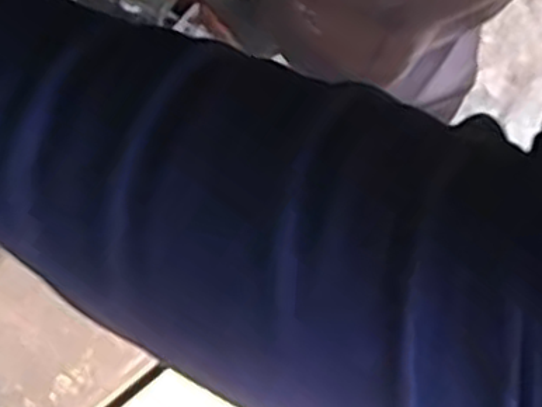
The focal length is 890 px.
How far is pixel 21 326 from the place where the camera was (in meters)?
0.793

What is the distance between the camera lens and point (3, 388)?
78.4 centimetres

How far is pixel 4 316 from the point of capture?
2.603 feet

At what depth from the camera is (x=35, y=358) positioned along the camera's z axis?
79.0 centimetres

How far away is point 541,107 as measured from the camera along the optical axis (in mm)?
1316

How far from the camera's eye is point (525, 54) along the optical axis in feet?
4.361

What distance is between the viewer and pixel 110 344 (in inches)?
31.20

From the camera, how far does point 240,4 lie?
4.285 ft
